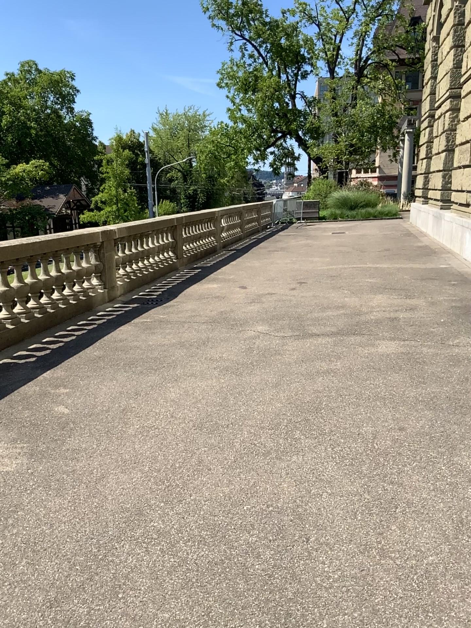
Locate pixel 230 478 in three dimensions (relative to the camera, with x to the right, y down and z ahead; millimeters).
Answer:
(-20, 902, 2748)

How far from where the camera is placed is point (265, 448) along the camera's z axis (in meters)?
3.05

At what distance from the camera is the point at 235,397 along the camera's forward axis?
12.6 ft

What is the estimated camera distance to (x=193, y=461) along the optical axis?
294 cm

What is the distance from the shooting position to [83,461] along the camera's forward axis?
3012 millimetres

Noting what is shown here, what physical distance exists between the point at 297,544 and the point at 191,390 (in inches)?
75.5

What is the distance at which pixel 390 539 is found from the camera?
222cm

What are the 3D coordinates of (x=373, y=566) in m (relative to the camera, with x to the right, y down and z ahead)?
(0.55, 1.03, 2.08)

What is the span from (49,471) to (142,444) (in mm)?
546

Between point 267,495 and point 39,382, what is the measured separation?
2639 mm

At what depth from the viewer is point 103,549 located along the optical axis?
225 cm

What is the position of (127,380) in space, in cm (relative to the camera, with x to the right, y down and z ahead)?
(-88, 60, 431)

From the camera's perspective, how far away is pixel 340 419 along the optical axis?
3398mm

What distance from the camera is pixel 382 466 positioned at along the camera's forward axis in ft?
9.16

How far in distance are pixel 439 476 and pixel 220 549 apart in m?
1.21

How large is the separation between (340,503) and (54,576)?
51.3 inches

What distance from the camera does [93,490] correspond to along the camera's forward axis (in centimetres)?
270
